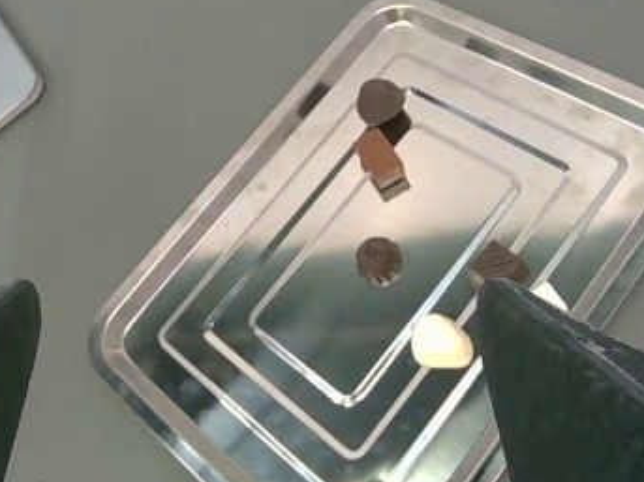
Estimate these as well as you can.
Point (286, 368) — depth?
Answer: Around 451 millimeters.
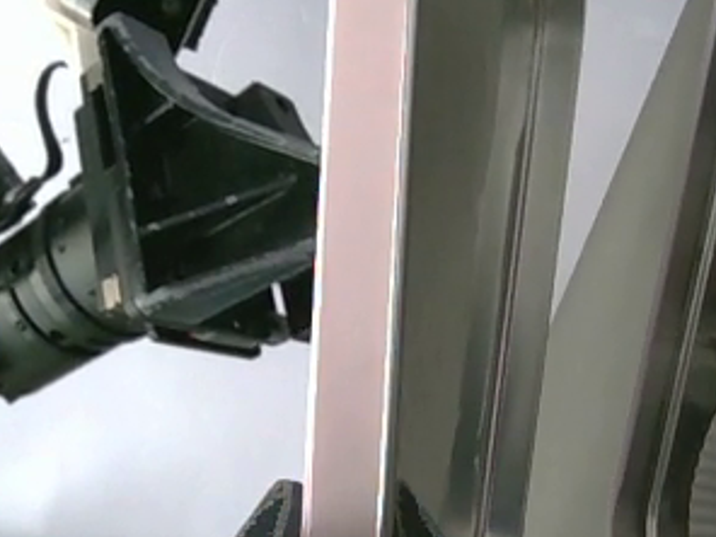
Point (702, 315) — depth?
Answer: Around 268 millimeters.
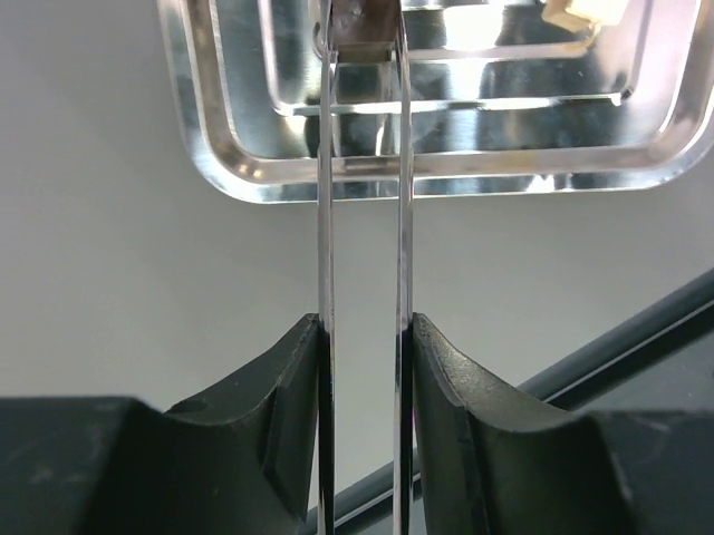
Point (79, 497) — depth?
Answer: Around 31 millimeters.
